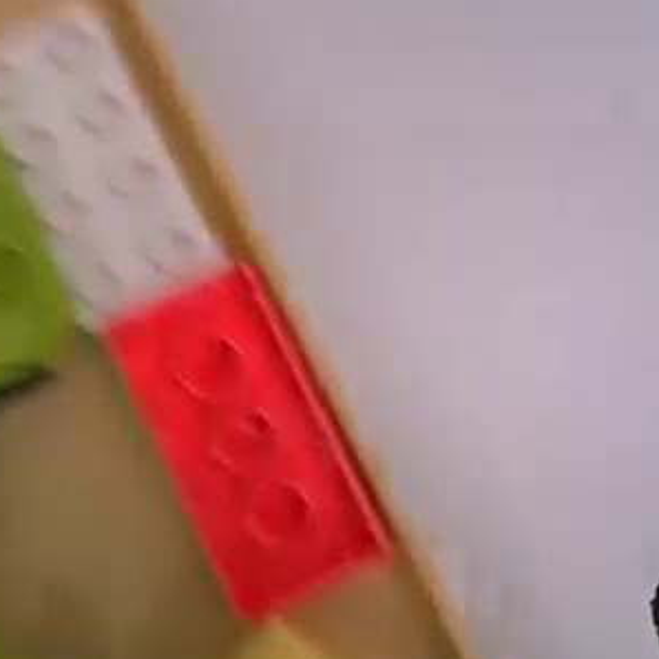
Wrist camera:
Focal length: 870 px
What's the end-to-end length of the block at pixel [273, 492] (m)? A rough figure will do. Leave out the unit.
Answer:
0.06
